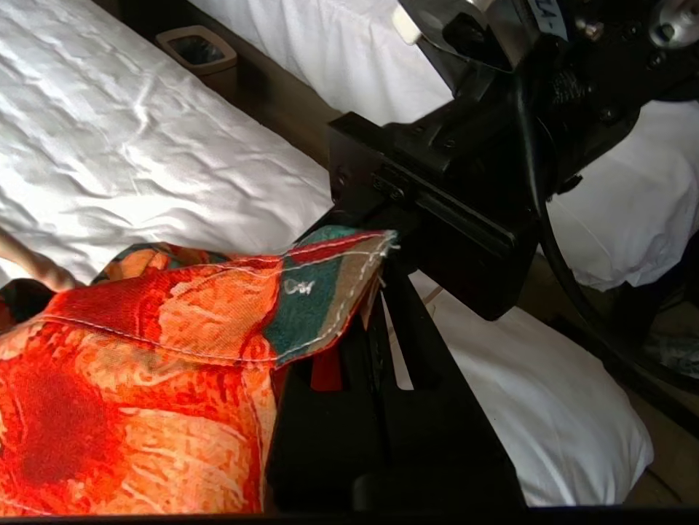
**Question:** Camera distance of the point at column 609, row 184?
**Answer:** 89.5cm.

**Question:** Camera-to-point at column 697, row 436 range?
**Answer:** 109.8cm.

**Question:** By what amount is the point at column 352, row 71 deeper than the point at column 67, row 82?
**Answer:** 48.5cm.

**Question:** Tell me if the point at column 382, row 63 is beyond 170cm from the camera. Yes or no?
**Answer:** No.

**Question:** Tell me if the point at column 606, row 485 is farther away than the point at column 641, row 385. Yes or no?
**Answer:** No.

